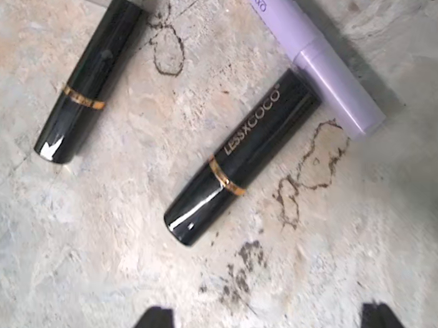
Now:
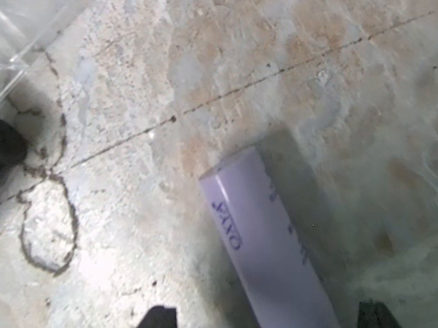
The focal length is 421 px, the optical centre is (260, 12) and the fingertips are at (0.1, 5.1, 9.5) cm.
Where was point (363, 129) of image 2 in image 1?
out of view
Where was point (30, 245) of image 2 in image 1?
[160, 64]
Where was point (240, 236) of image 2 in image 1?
[264, 1]
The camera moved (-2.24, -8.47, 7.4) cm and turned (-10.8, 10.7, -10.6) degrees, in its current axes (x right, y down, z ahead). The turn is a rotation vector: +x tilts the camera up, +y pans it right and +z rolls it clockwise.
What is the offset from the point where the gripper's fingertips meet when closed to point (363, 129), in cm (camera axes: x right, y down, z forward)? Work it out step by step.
Match in image 1: out of view, so can't triangulate
Depth by eye ≈ 10.8 cm
Right of the camera ≈ 2.6 cm
Down from the camera ≈ 2.8 cm
Offset = (right, down, depth) − fingertips = (2.6, 2.8, 10.8) − (0.1, 5.1, 9.5) = (2.5, -2.3, 1.3) cm
Between the fingers? no
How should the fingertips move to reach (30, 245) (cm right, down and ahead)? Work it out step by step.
Match in image 1: (160, 64)
Lens distortion: small
Without the rotation = (160, 64) rotated by (10.8, -10.7, 10.6) degrees = (71, -43)
Disparity in y = -43 − 245 = -288 px
Pixels from centre = -43 − 12 = -55 px
Depth = (focal length × move down − pixels from centre × move ahead) ÷ disparity = (421 × (-8.47) − (-55) × 7.4) ÷ (-288) = (-3565.87 − (-407)) ÷ (-288) = -3158.87 ÷ (-288) = 11.0 cm
Right of the camera ≈ -6.0 cm
Down from the camera ≈ 5.7 cm
Offset = (right, down, depth) − fingertips = (-6.0, 5.7, 11.0) − (0.1, 5.1, 9.5) = (-6.1, 0.6, 1.5) cm
Between the fingers? no
